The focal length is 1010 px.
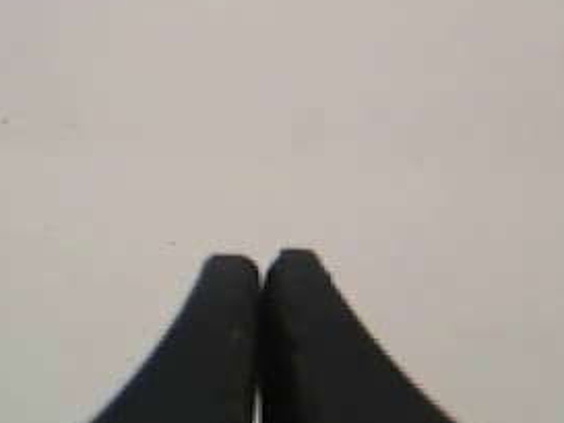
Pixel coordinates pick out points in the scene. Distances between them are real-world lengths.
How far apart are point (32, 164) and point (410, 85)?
0.18 m

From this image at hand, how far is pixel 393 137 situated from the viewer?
1.498 ft

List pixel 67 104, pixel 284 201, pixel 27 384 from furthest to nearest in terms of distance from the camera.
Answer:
pixel 67 104
pixel 284 201
pixel 27 384

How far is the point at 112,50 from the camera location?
1.637 ft

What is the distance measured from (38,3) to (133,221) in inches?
7.41

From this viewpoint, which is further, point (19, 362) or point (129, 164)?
point (129, 164)

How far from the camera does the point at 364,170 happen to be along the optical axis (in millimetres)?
437

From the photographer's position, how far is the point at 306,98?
0.48 meters

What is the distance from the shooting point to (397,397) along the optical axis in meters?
0.09

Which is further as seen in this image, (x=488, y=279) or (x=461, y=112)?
(x=461, y=112)

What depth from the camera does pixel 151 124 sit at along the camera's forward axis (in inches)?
17.86

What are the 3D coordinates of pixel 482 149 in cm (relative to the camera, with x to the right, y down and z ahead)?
(8.9, -2.8, 45.4)

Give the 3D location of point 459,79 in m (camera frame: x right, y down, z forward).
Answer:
(0.087, -0.065, 0.498)

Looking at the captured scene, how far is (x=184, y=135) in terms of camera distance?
448 millimetres

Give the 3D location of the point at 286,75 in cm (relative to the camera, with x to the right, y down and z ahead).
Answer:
(0.2, -6.6, 49.2)

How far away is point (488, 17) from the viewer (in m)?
0.55

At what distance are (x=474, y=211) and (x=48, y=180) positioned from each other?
0.18 meters

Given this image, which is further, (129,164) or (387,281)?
(129,164)

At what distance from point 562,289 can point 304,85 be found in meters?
0.16

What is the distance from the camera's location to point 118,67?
488mm

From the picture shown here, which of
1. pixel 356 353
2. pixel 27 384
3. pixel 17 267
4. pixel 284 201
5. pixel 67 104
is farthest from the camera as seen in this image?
pixel 67 104

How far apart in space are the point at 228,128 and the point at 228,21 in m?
0.10
